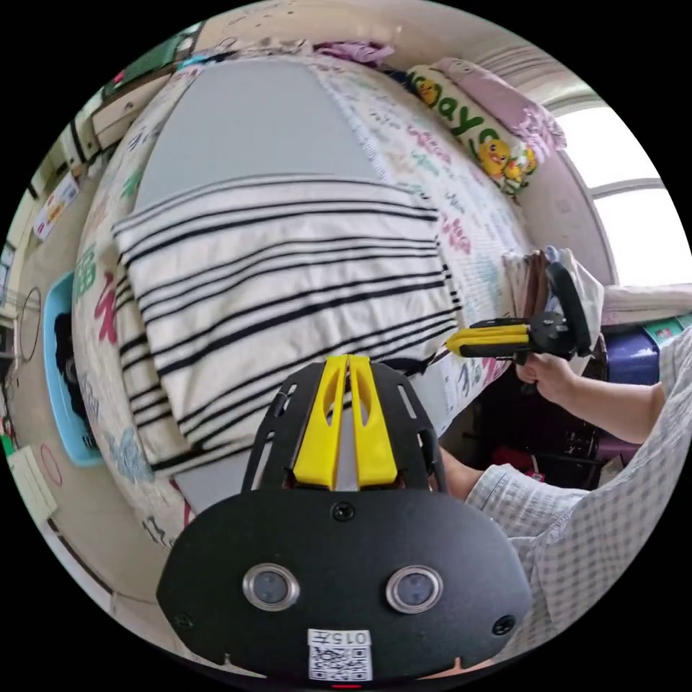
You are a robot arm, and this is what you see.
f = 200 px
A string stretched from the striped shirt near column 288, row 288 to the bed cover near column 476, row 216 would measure 55.5 cm.
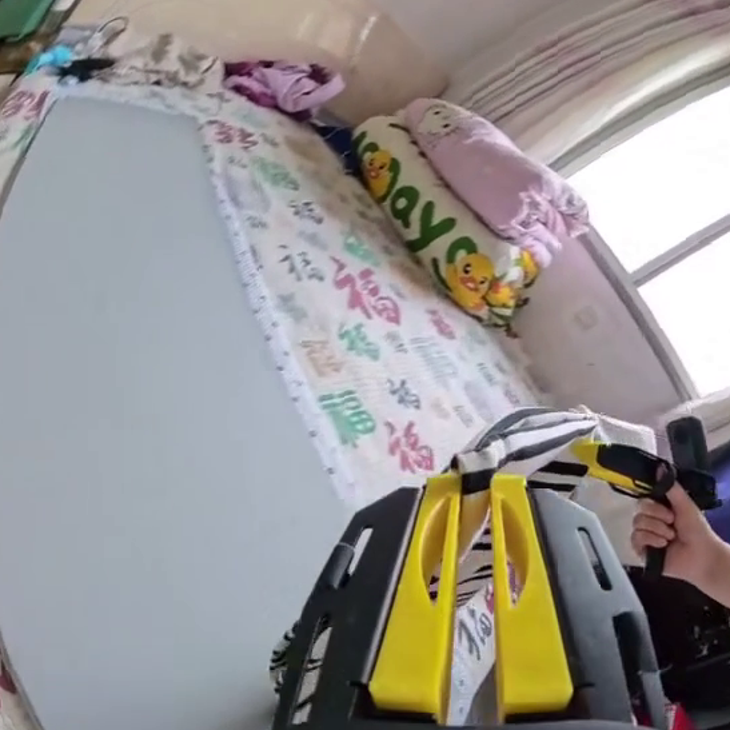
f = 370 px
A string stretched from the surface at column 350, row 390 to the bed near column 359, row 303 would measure 24.3 cm.
